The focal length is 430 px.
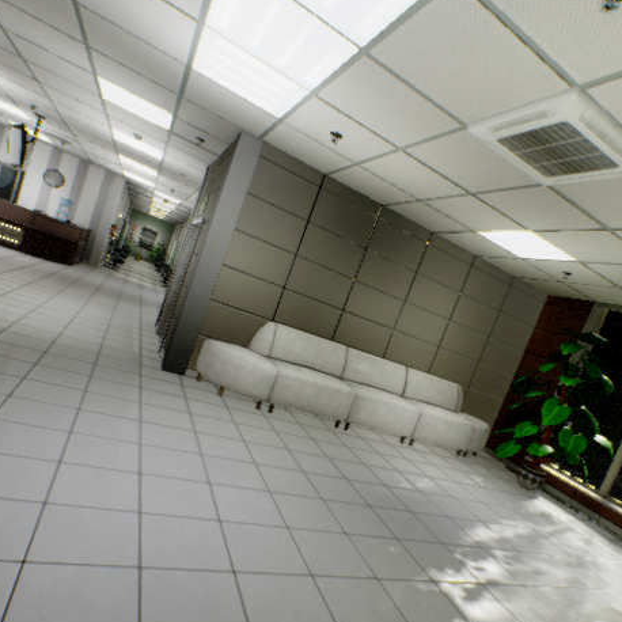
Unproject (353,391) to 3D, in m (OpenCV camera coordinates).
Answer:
(0.62, 1.17, 6.06)

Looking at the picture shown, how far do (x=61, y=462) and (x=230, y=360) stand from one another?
111 inches

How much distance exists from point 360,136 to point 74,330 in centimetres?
472

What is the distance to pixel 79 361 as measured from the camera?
5.09 m

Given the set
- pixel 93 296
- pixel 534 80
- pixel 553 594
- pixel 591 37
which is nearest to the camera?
pixel 591 37

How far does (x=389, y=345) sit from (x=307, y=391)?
1.98m

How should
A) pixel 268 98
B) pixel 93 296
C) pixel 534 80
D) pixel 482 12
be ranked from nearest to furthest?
pixel 482 12
pixel 534 80
pixel 268 98
pixel 93 296

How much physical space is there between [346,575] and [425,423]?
422 centimetres

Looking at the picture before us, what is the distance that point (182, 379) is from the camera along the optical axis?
230 inches

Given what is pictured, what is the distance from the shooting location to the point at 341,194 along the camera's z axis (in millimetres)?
6480

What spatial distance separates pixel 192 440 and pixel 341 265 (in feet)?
11.9

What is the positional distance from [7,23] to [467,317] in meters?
7.35

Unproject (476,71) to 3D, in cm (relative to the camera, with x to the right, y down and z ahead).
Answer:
(106, -150, 288)

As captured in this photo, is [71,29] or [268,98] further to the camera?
[71,29]

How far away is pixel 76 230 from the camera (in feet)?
44.8

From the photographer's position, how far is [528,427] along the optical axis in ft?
20.5

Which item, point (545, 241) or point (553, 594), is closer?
point (553, 594)

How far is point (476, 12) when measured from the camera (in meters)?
2.44

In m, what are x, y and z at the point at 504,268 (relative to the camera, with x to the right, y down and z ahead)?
(3.39, -0.71, 7.48)

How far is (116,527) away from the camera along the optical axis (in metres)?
2.39

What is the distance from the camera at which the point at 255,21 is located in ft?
11.1

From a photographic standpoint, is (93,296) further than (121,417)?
Yes

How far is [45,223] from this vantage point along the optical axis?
12865 millimetres
